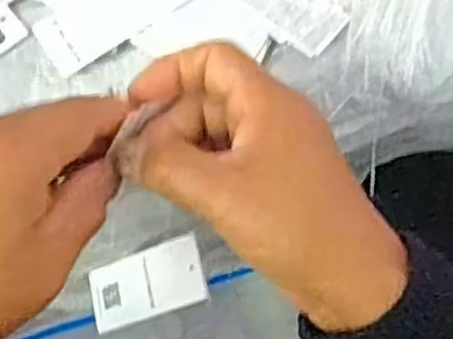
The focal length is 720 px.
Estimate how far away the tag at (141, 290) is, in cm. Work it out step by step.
Opposite edges: (91, 301), (202, 265)
True size ~ 8.0 cm
Apparent size = sqrt((202 - 91)**2 + (301 - 265)**2) = 117 px
Depth = focal length * true size / apparent size = 720 * 8.0 / 117 = 49.2 cm
